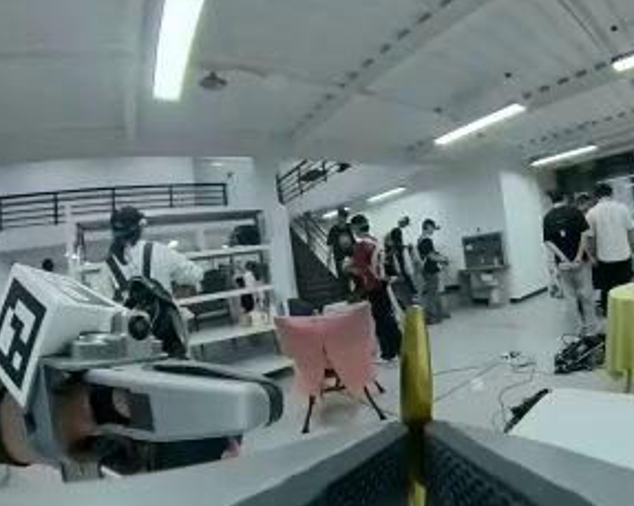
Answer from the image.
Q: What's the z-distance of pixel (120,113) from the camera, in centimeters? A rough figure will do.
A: About 335 centimeters
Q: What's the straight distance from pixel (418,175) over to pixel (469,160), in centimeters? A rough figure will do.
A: About 88 centimeters
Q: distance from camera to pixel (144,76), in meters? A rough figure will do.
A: About 2.59 meters
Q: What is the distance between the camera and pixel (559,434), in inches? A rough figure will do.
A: About 17 inches
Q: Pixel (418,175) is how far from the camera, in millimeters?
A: About 5265 millimeters
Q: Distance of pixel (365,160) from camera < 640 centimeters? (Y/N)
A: Y
